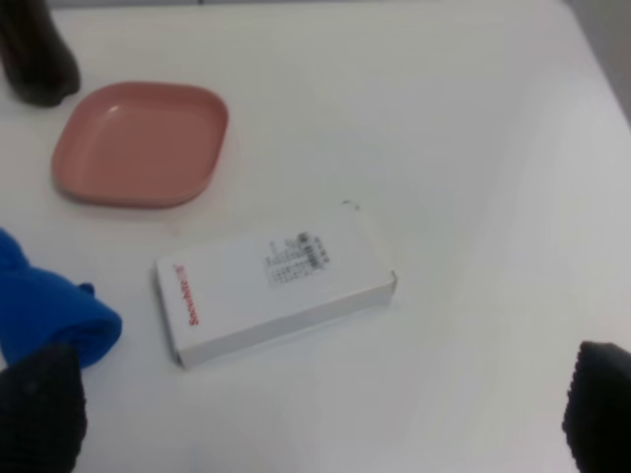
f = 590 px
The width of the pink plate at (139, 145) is 127 mm.
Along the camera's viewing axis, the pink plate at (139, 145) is 502 mm out.
